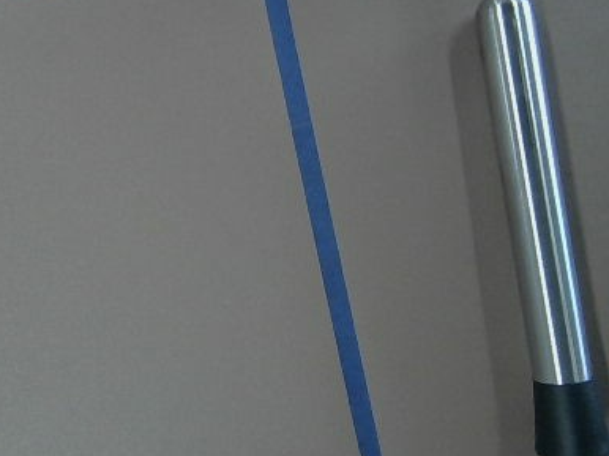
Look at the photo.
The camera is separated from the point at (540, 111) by 33 centimetres.
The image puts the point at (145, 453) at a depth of 35 centimetres.
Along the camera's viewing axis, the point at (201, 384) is 35 centimetres out.
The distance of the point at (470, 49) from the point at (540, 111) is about 4 centimetres.
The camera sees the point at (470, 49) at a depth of 34 centimetres.
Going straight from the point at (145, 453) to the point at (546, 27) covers 27 centimetres.
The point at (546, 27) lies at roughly 35 centimetres from the camera.
